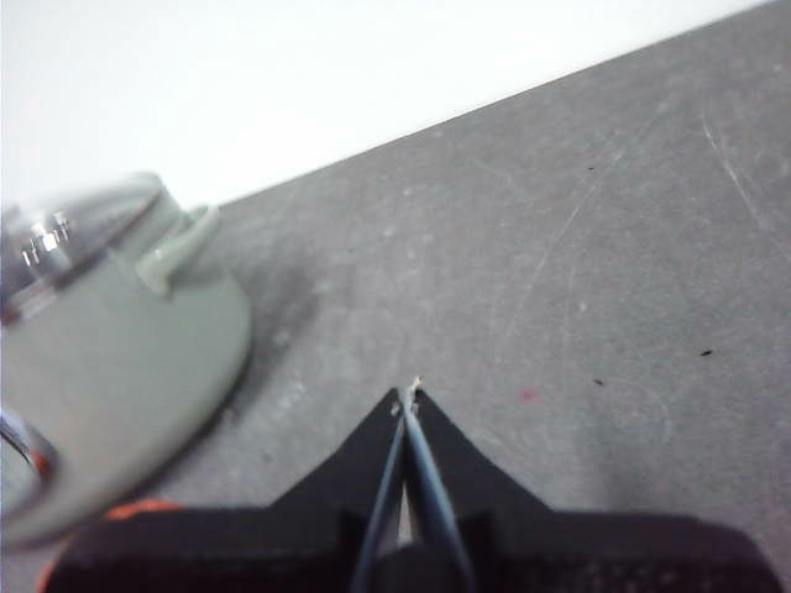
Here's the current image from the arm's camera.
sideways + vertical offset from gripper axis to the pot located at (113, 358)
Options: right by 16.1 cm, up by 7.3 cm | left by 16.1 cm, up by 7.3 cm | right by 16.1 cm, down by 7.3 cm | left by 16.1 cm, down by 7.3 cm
left by 16.1 cm, down by 7.3 cm
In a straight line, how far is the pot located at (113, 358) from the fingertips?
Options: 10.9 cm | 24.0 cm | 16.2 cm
24.0 cm
